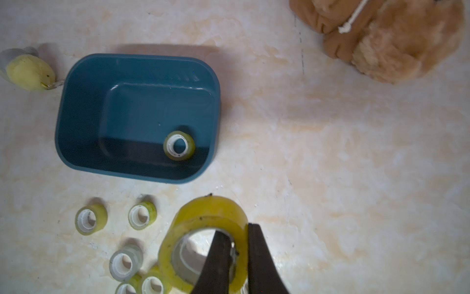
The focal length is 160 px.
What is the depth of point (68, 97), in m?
0.256
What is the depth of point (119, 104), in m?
0.313
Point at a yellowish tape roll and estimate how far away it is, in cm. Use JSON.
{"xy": [92, 215], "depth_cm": 30.1}
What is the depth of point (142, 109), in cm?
30.8
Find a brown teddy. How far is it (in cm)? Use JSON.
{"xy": [395, 38], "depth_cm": 17.7}
